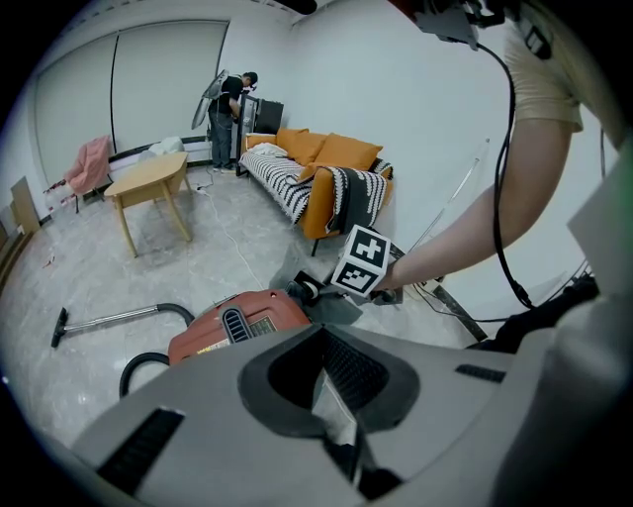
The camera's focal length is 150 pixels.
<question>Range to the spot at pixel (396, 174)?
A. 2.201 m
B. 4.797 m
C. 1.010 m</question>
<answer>C.</answer>
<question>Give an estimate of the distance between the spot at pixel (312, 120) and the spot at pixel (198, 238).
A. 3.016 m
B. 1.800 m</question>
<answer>B.</answer>
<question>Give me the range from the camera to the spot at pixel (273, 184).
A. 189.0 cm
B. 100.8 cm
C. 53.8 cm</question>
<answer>B.</answer>
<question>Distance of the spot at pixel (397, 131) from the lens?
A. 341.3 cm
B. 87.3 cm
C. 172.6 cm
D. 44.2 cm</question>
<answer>B.</answer>
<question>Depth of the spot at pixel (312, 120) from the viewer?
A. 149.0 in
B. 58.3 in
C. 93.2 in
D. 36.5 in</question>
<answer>B.</answer>
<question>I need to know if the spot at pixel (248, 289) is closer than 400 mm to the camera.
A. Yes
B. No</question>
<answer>B.</answer>
